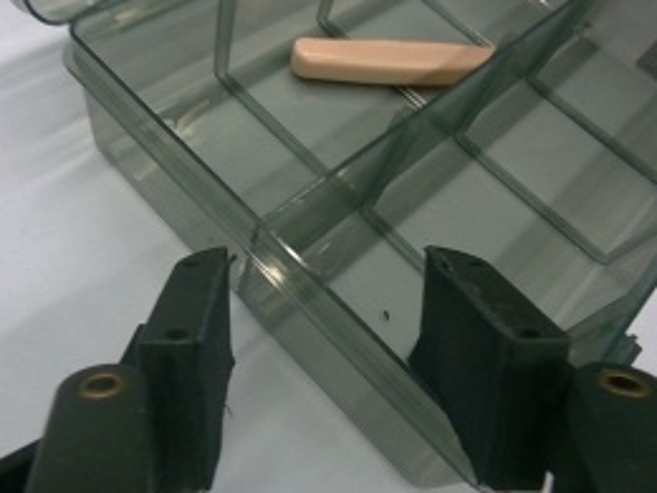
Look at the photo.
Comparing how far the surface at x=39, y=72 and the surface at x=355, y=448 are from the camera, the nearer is the surface at x=355, y=448.
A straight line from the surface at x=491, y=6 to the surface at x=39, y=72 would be 17.6 cm long.
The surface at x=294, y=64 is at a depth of 18.4 cm.
